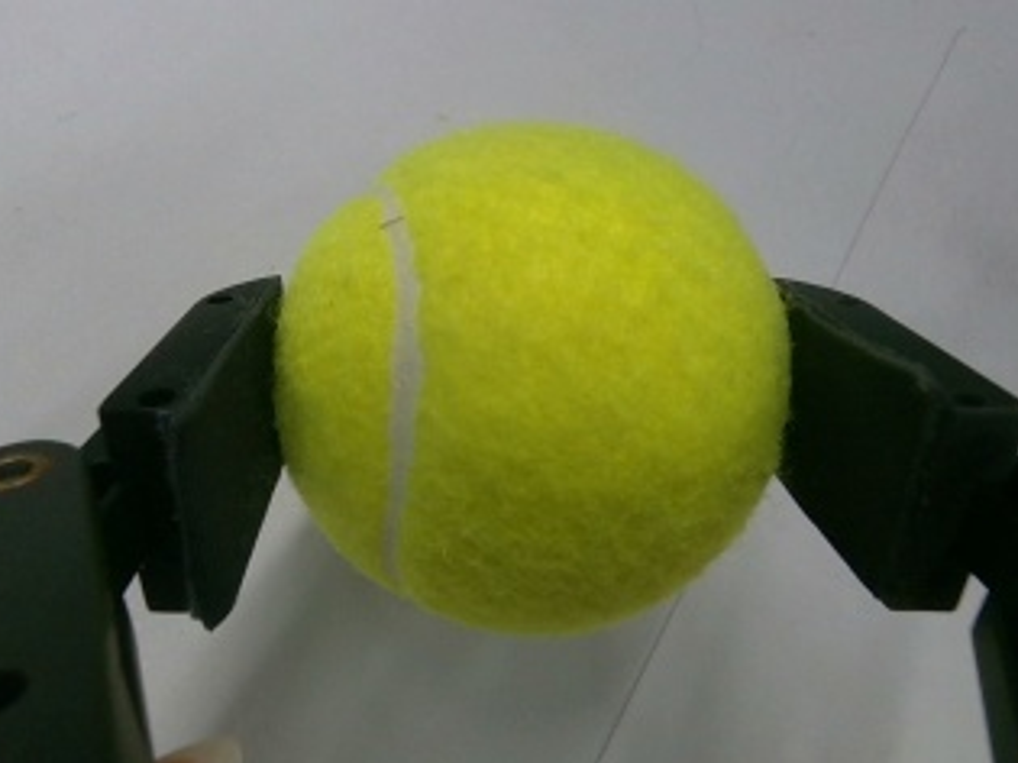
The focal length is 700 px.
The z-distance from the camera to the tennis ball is 0.077 m.
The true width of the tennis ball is 0.067 m.
